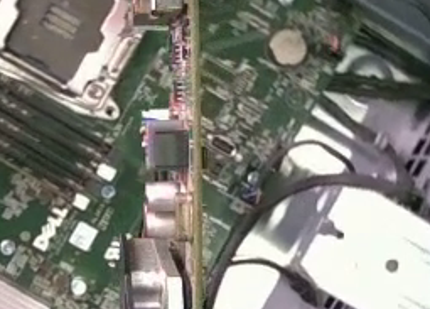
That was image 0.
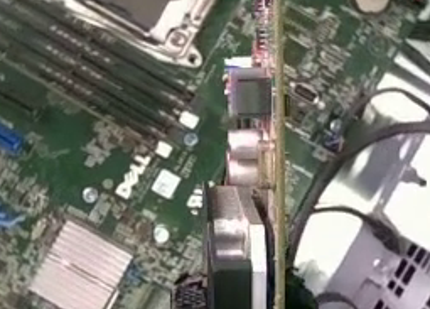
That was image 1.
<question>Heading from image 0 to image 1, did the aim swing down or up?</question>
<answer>Down.</answer>
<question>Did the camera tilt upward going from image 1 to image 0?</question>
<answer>Yes.</answer>
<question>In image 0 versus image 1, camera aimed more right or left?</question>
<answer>Right.</answer>
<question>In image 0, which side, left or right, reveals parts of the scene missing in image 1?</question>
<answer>Right.</answer>
